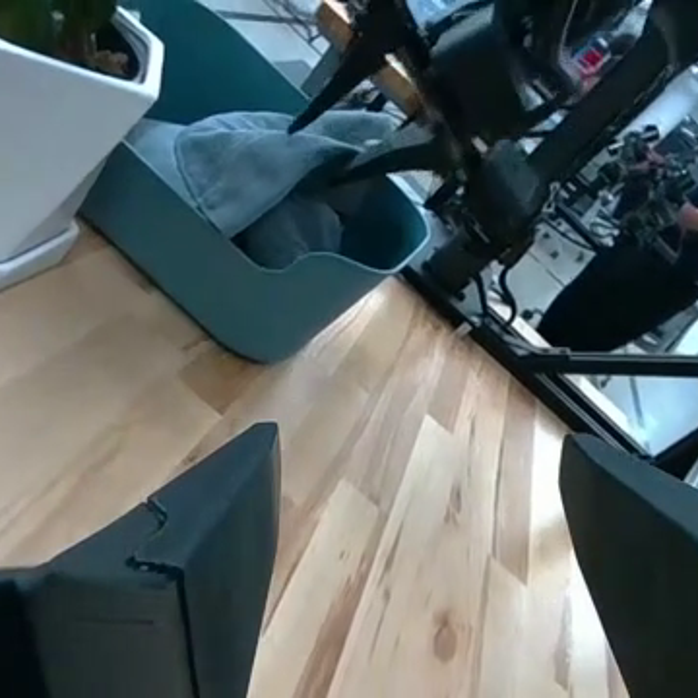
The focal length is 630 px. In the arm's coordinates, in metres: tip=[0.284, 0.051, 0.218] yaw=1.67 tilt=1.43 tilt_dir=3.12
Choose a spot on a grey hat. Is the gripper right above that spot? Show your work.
Grey hat: at (258, 165)
Where the gripper would land: below the image
Gap right in the image ≈ -0.057 m
Gap up in the image ≈ 0.339 m
Image right, in the arm's axes = (cos(yaw), sin(yaw)) = (cos(1.67), sin(1.67)) = (-0.099, 0.995)
Image up, in the arm's axes = (-sin(yaw), cos(yaw)) = (-0.995, -0.099)
Move = gap right * image right + gap up * image up = -0.057 * (-0.099, 0.995) + 0.339 * (-0.995, -0.099) = (-0.332, -0.090) m
Goal = tip + move = (0.284, 0.051) + (-0.332, -0.090) = (-0.048, -0.039) m
Length of the move = sqrt((-0.332)^2 + (-0.090)^2) = 0.344 m
Lined up (within 0.02 m)? 0.344 >= 0.02, so no
